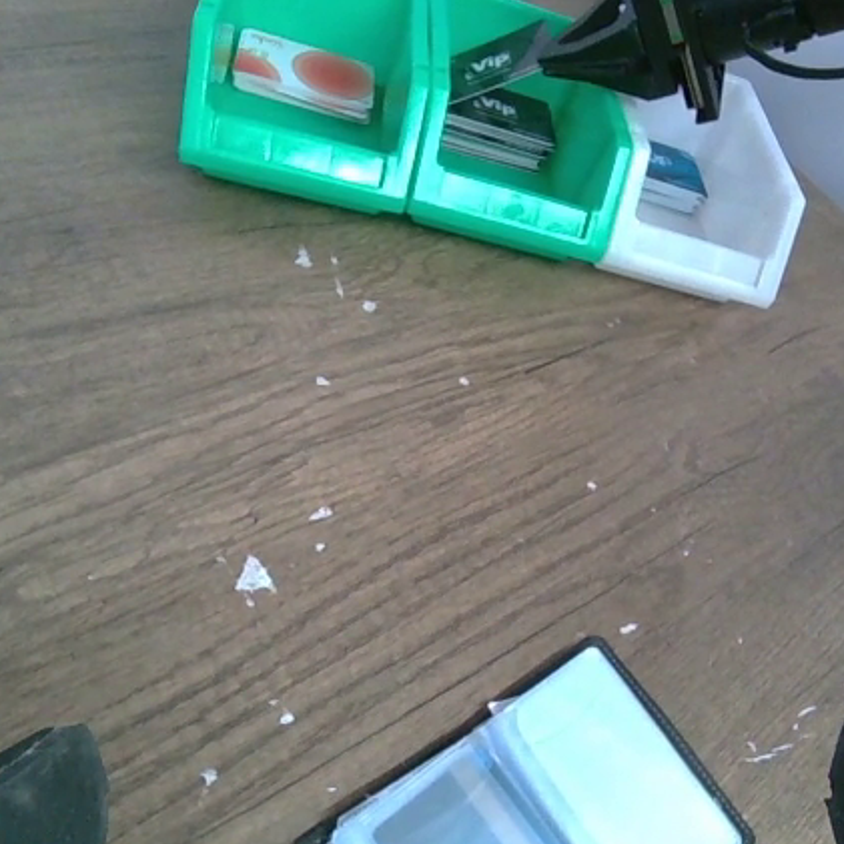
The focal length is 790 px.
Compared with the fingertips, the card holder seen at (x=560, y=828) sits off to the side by 3.5 centimeters to the right.
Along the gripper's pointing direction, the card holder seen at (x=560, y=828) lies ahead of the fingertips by 13.6 centimeters.
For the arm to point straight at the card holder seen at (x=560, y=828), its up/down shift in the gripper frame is 16.4 centimeters down.
